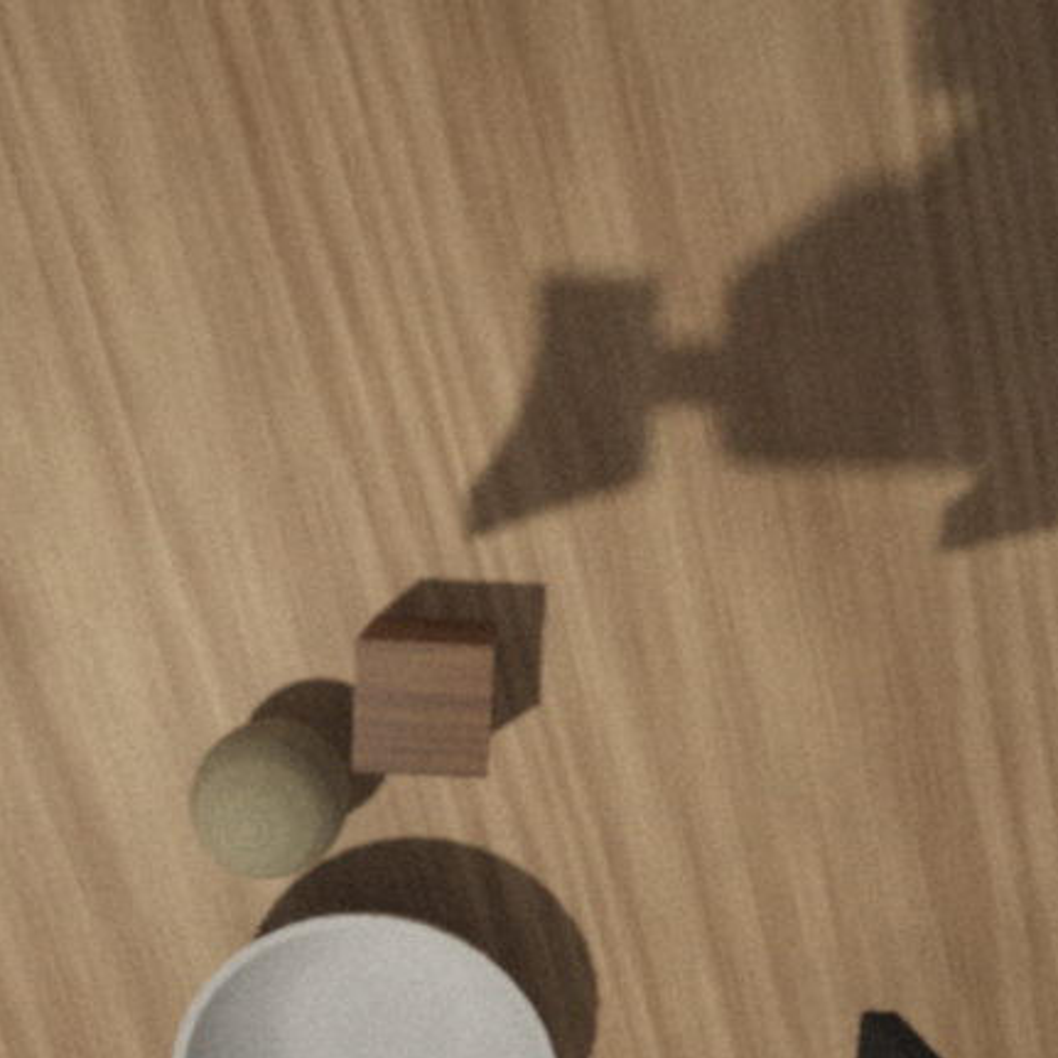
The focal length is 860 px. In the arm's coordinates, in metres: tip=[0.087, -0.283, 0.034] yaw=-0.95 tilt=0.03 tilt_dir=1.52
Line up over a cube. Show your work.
Cube: at (423, 695)
Where the gripper would land: (452, 730)
Gap right in the picture ~ -0.007 m
Gap up in the picture ~ 0.009 m
Picture right, in the arm's axes = (cos(yaw), sin(yaw)) = (cos(-0.95), sin(-0.95)) = (0.582, -0.813)
Picture up, in the arm's axes = (-sin(yaw), cos(yaw)) = (0.813, 0.582)
Move = gap right * picture right + gap up * picture up = -0.007 * (0.582, -0.813) + 0.009 * (0.813, 0.582) = (0.003, 0.011) m
Target = tip + move = (0.087, -0.283) + (0.003, 0.011) = (0.090, -0.272) m
Length of the move = sqrt(0.003**2 + 0.011**2) = 0.011 m
Lined up before moving (within 0.02 m)? 0.011 < 0.02, so yes
